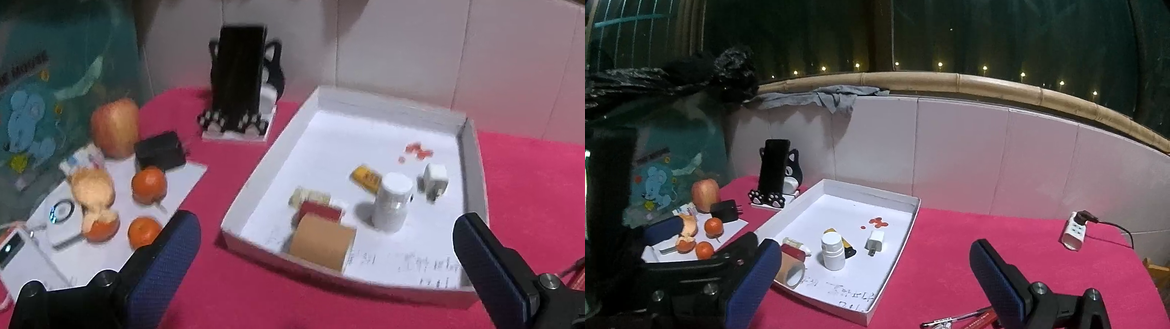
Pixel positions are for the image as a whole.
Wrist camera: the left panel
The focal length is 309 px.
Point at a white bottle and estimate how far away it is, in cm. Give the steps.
Location: (393, 199)
Endpoints: (374, 198), (407, 207)
Apparent span = √((407 - 374)² + (207 - 198)²) = 34 px
True span ≈ 3.3 cm
Distance from the camera = focal length · true span / apparent span = 309 · 3.3 / 34 = 30.0 cm
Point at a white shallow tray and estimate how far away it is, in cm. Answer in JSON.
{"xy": [340, 135], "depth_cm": 46.0}
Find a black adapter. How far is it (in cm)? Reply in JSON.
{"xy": [160, 150], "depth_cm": 35.5}
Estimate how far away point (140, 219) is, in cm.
26.9
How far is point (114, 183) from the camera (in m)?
0.34
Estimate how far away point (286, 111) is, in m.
0.51
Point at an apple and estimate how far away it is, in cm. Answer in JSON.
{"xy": [114, 127], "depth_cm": 35.3}
